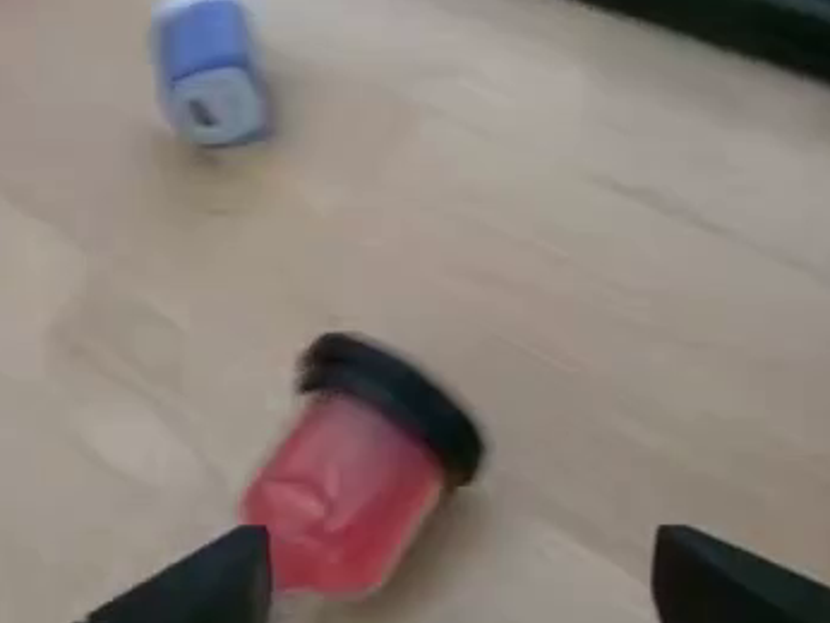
What's the spacing between the jaw tips and the red sand timer at 351,475? No need to be exact. Say it as you would aloud. Answer: Forty-one millimetres.
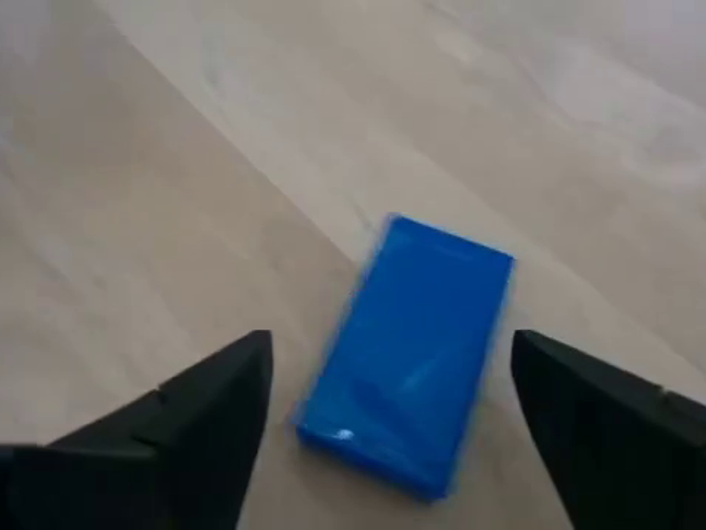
What's the spacing between the jaw tips and the blue block at 412,351? No need to be exact. Say it as you would aloud. Answer: Five millimetres.
